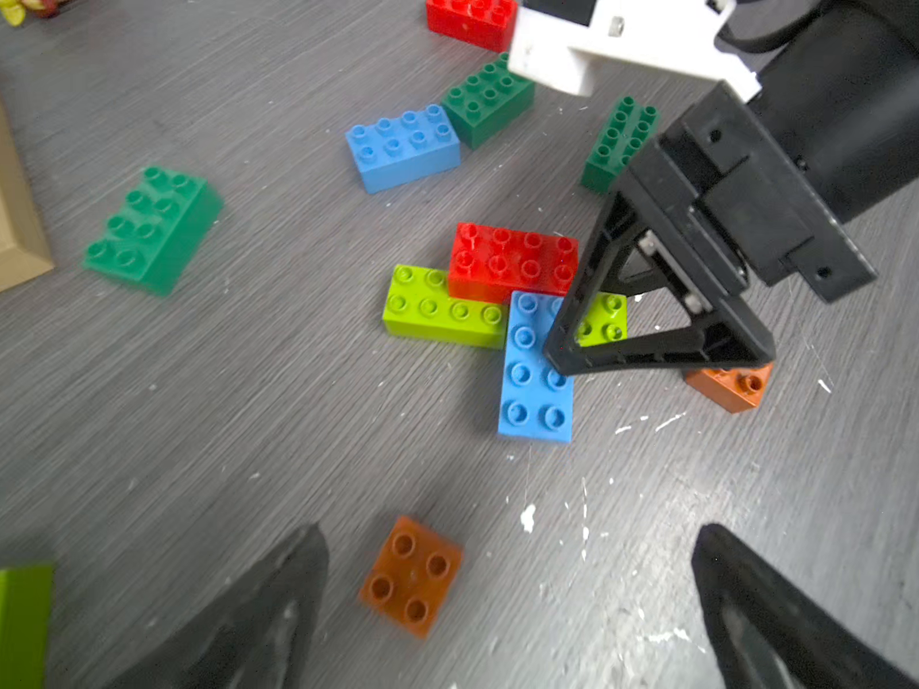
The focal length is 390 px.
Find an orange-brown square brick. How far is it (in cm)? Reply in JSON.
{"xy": [412, 576], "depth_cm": 15.6}
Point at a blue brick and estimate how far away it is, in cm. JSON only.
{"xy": [534, 370], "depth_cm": 17.3}
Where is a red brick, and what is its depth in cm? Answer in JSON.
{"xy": [512, 260], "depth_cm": 19.1}
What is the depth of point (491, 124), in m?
0.264
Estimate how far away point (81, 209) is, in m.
0.224
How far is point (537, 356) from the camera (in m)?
0.176
